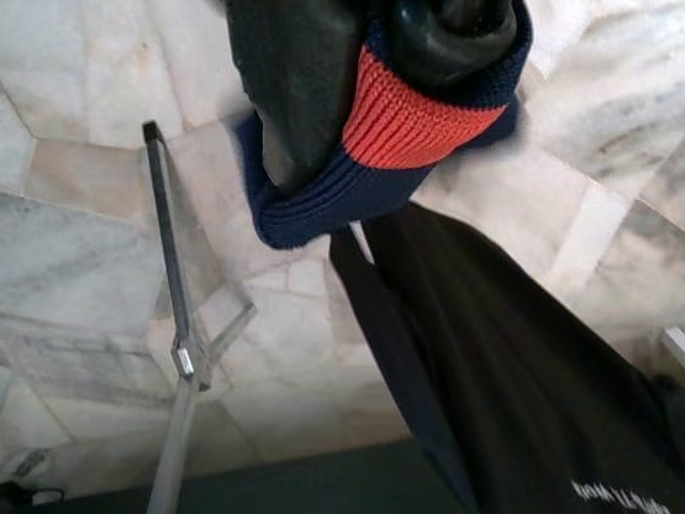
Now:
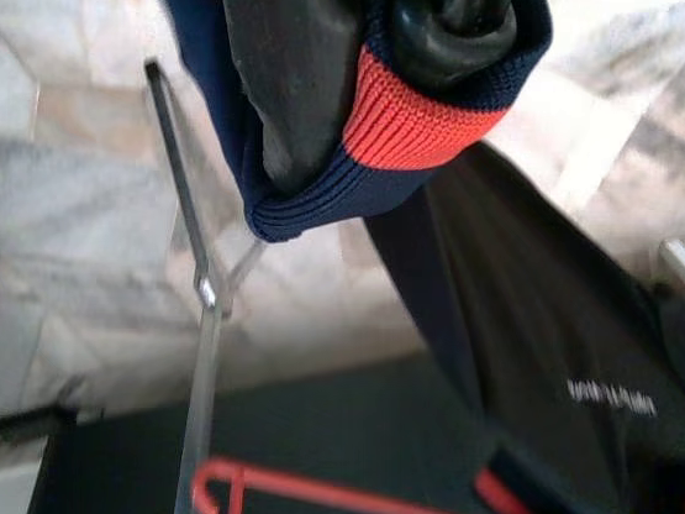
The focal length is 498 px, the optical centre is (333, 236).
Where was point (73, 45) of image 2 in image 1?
[74, 103]
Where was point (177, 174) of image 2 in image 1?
[164, 234]
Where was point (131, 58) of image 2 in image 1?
[131, 120]
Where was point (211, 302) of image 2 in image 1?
[189, 371]
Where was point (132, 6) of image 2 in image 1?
[137, 69]
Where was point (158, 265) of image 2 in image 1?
[139, 331]
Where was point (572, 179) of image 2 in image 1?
[567, 261]
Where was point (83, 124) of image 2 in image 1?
[75, 181]
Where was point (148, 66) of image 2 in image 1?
[146, 126]
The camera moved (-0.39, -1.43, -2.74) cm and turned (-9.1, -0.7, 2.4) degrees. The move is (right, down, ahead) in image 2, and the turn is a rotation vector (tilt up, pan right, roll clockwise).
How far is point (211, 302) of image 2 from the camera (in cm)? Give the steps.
Same point in image 1: (189, 371)
Lens distortion: small
Corrected for the turn = (189, 371) rotated by (9.1, 0.7, -2.4) degrees = (204, 294)
Disparity in y = 294 - 302 = -8 px, too small to triangulate
Estimated depth ≈ 68.6 cm
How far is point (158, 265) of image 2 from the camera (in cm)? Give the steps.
Same point in image 1: (139, 331)
Lens distortion: small
Corrected for the turn = (139, 331) rotated by (9.1, 0.7, -2.4) degrees = (152, 258)
Disparity in y = 258 - 265 = -7 px, too small to triangulate
Estimated depth ≈ 108.7 cm
